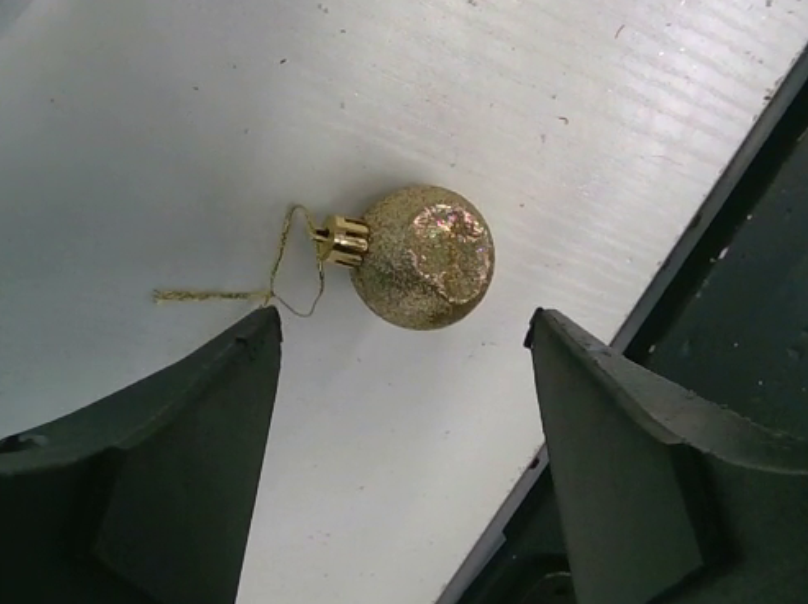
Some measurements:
### Would you mind estimating how wide the gold ball is?
0.032 metres

